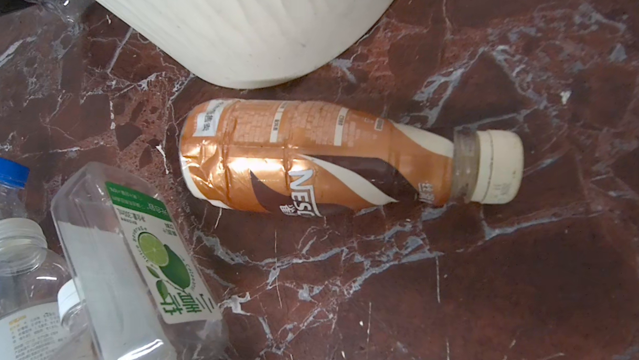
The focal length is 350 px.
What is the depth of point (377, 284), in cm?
19.4
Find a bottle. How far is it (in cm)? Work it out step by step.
Location: (304, 158)
Opposite edges: (179, 154), (522, 165)
Size in pixels = √((522 - 179)² + (165 - 154)²) = 343 px
Physical size ≈ 16.2 cm
Depth = focal length × physical size / size in pixels = 350 × 16.2 / 343 = 16.5 cm
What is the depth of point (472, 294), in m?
0.176
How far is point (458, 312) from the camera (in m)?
0.176
